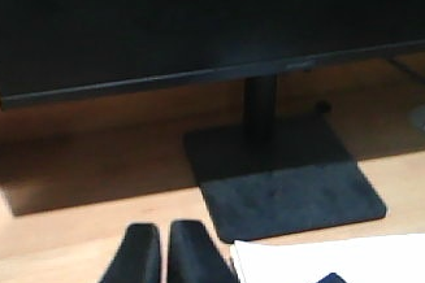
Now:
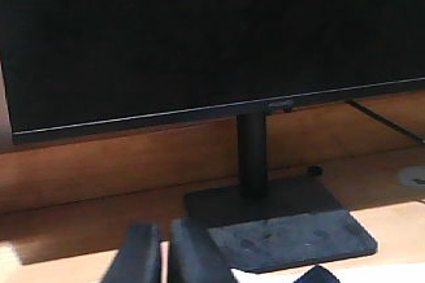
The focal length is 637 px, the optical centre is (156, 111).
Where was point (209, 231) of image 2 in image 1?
[210, 185]
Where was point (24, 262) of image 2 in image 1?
[16, 213]
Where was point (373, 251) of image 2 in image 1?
[382, 215]
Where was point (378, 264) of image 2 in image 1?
[387, 233]
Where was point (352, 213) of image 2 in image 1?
[362, 166]
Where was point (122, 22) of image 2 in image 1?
out of view
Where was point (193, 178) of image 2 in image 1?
[193, 113]
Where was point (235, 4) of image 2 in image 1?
out of view
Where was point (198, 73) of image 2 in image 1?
[210, 32]
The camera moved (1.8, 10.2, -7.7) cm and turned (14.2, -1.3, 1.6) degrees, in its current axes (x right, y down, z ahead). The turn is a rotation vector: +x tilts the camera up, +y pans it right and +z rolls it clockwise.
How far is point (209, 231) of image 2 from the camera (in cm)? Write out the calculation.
In image 1: (210, 185)
Lens distortion: small
Corrected for the turn = (210, 185) rotated by (-14.2, 1.3, -1.6) degrees = (233, 352)
Disparity in y = 352 - 231 = 121 px
Pixels from centre = 352 - 111 = 241 px
Depth = (focal length * move down - pixels from centre * move ahead) / disparity = (637 * 10.2 - 241 * (-7.7)) / 121 = (6497.4 - (-1855.7)) / 121 = 8353.1 / 121 = 69.0 cm
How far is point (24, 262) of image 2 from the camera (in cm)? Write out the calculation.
In image 1: (16, 213)
Lens distortion: small
Corrected for the turn = (16, 213) rotated by (-14.2, 1.3, -1.6) degrees = (27, 388)
Disparity in y = 388 - 262 = 126 px
Pixels from centre = 388 - 111 = 277 px
Depth = (focal length * move down - pixels from centre * move ahead) / disparity = (637 * 10.2 - 277 * (-7.7)) / 126 = (6497.4 - (-2132.9)) / 126 = 8630.3 / 126 = 68.5 cm
